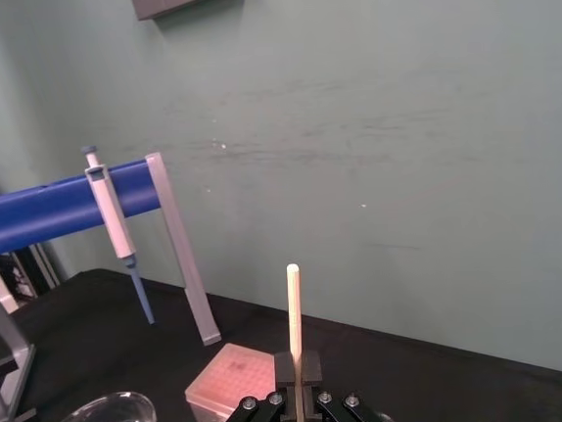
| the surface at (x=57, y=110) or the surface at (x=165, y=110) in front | the surface at (x=165, y=110) |
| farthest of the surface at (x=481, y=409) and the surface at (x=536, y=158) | the surface at (x=536, y=158) |
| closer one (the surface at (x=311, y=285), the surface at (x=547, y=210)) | the surface at (x=547, y=210) |
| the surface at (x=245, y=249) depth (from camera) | 100 cm |
